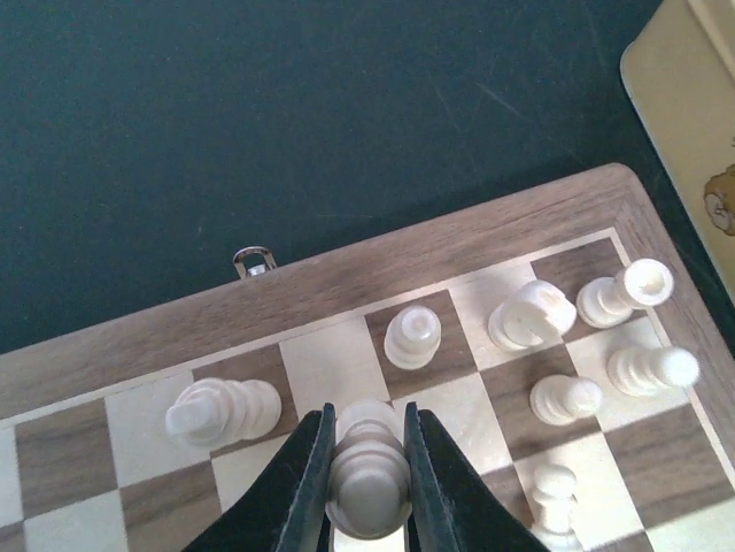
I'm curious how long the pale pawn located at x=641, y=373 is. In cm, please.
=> 2.7 cm
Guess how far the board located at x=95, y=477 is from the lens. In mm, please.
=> 144 mm
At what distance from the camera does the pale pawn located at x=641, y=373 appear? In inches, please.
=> 5.2 in
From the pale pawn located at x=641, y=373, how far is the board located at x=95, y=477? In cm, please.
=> 17.3 cm
